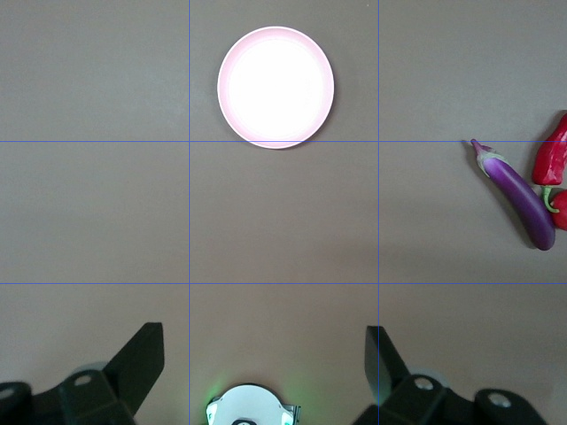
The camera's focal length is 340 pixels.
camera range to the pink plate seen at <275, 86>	59.8 centimetres.
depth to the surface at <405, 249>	65.2 centimetres.
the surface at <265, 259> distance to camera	67.1 centimetres.
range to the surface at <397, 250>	65.3 centimetres.
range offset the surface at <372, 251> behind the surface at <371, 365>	51.5 centimetres.
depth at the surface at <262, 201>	64.7 centimetres.
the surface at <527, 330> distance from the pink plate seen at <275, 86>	67.6 centimetres.
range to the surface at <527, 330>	67.4 centimetres.
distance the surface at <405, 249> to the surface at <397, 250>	1.5 centimetres.
